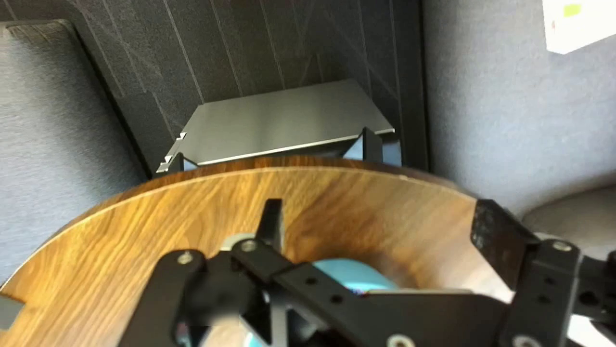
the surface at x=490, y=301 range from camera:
93 millimeters
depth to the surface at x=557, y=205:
1186 millimeters
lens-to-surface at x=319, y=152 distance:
781 millimeters
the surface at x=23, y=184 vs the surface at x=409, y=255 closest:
the surface at x=409, y=255
